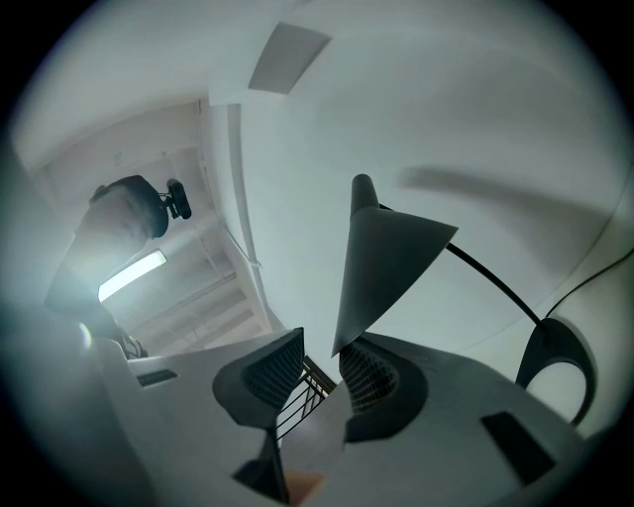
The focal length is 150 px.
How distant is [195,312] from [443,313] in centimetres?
387.5

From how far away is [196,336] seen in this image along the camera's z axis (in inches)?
110.27

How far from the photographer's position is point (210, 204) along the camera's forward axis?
1.561m

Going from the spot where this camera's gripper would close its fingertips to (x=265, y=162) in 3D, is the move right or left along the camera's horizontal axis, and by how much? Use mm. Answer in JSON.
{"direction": "left", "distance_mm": 244}

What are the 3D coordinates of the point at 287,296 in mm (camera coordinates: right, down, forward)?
(-274, 305, 1110)

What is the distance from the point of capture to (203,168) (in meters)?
1.176

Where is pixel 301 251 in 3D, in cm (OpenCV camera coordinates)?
(-9.8, -2.6, 66.7)

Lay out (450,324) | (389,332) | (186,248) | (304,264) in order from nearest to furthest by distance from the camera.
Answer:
(450,324)
(389,332)
(304,264)
(186,248)

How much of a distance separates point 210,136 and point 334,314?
1539mm

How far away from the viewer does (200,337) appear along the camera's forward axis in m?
2.925

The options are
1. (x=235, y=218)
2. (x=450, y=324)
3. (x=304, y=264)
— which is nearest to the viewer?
(x=450, y=324)

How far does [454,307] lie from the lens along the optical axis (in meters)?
0.283

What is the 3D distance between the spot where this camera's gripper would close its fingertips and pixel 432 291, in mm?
345

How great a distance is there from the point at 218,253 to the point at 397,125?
9.006ft

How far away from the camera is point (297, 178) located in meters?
0.479

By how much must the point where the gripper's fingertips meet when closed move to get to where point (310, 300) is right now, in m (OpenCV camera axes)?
(-0.067, 0.199, 0.732)

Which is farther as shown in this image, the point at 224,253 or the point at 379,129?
the point at 224,253

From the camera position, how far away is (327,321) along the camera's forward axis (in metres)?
0.809

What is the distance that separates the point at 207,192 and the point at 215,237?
2.476 ft

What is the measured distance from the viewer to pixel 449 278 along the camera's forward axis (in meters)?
0.273

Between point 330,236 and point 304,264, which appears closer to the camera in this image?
point 330,236

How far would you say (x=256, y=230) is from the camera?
99.6 centimetres

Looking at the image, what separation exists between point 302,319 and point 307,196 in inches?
37.35

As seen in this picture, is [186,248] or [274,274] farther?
[186,248]

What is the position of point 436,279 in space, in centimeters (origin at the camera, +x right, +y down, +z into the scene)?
(26.1, 5.3, 29.7)

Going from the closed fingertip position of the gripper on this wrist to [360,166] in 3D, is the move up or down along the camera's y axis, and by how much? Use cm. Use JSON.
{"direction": "up", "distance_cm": 26.4}

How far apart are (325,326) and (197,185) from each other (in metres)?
1.983
